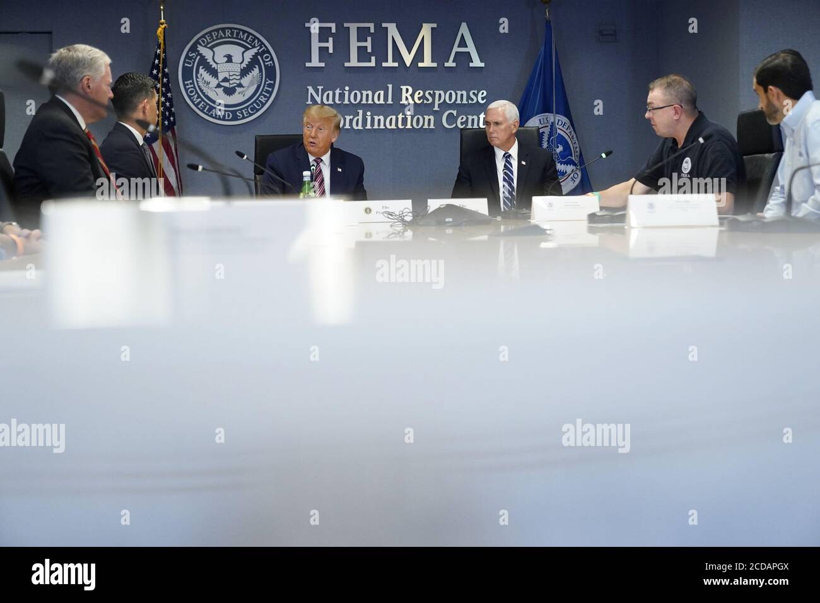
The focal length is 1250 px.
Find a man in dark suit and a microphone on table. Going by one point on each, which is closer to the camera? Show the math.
Man in dark suit: at (65, 134), depth ≈ 377.8 cm
Microphone on table: at (622, 212), depth ≈ 433.9 cm
Comparison: 377.8 < 433.9
Answer: man in dark suit
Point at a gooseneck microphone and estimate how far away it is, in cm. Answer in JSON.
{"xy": [667, 160], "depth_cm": 436.0}
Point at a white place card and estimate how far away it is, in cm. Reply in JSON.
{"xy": [672, 210], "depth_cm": 406.6}
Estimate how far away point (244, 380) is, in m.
2.57
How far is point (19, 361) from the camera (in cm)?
260.9
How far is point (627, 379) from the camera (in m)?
2.58
